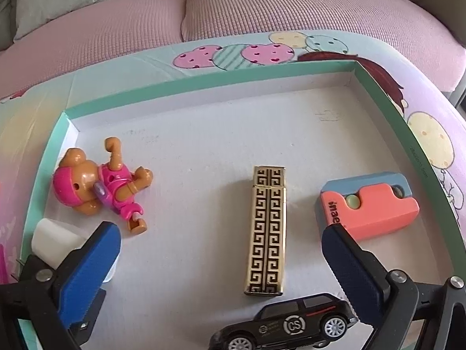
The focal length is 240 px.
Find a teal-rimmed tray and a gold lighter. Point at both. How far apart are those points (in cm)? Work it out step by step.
Teal-rimmed tray: pixel (214, 77), depth ≈ 20.1 cm
Gold lighter: pixel (265, 229), depth ≈ 13.0 cm
Gap in the image plane ≈ 11.1 cm
Depth gap = 20.1 - 13.0 = 7.1 cm
Total distance = √(gap in the image plane² + depth gap²) = √(11.1² + 7.1²) = 13.2 cm
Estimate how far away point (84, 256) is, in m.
0.08
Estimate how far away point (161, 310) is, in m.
0.12
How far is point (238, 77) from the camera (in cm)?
20.2
